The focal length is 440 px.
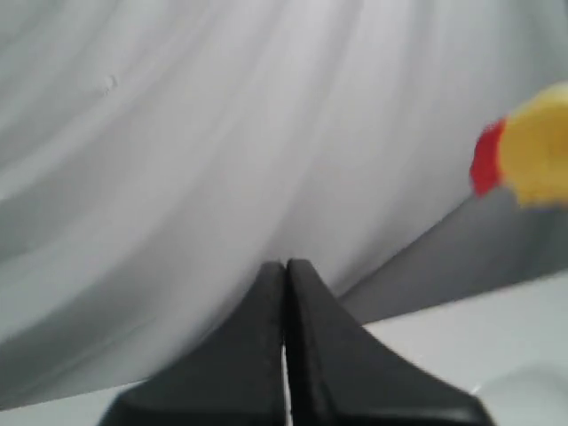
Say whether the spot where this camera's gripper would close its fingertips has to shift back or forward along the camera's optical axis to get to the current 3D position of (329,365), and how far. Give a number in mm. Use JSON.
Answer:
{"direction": "back", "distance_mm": 53}

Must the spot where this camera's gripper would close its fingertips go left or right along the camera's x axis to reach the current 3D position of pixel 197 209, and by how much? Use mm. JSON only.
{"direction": "left", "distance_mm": 156}

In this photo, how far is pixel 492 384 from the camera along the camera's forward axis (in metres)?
0.463

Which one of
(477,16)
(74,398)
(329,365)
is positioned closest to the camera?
(329,365)

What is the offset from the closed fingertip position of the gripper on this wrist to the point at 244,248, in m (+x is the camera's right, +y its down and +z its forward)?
(-0.071, 0.070, 0.691)

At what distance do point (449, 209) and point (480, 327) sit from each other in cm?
30.5

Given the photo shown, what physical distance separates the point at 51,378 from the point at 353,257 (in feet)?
2.049

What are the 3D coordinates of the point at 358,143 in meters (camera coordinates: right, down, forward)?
(0.139, -0.091, 0.798)

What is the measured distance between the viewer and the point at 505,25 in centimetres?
78.2

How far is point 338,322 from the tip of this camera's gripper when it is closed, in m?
0.039

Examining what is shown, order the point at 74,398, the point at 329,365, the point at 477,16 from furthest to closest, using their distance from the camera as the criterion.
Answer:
the point at 477,16 → the point at 74,398 → the point at 329,365

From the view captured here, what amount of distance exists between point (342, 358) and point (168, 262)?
2.544 ft

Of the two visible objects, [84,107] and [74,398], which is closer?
[74,398]

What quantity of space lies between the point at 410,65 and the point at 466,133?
16.4 centimetres

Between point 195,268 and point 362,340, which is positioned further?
point 195,268

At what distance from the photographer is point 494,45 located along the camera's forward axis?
0.788 meters

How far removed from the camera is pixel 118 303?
816mm

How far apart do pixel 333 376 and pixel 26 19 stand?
0.891 meters

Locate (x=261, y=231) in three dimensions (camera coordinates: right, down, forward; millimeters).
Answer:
(-38, 70, 808)

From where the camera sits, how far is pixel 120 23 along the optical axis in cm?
81.0

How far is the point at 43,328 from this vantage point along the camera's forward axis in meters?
0.825

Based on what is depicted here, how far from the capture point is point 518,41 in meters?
0.785

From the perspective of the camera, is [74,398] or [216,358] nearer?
[216,358]

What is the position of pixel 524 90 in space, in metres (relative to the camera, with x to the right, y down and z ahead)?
(0.437, -0.185, 0.797)

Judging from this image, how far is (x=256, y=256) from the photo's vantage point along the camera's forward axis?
816mm

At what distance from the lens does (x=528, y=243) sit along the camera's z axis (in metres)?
0.841

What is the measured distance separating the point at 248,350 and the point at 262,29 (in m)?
0.767
